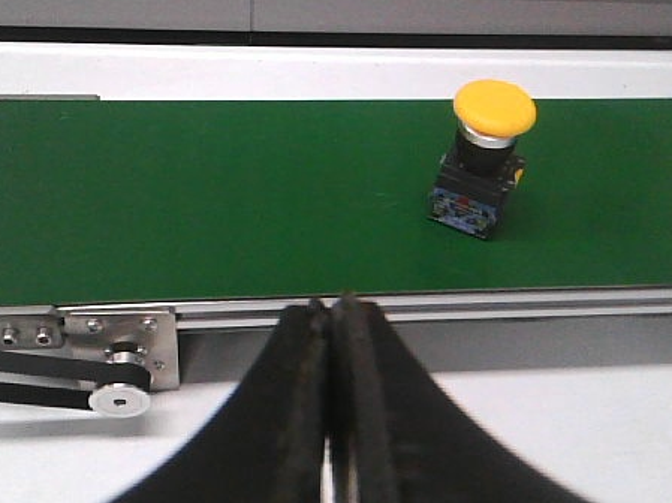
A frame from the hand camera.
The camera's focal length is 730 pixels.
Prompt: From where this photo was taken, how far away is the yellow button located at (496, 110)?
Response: 33 centimetres

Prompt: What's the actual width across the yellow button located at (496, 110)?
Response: 4 centimetres

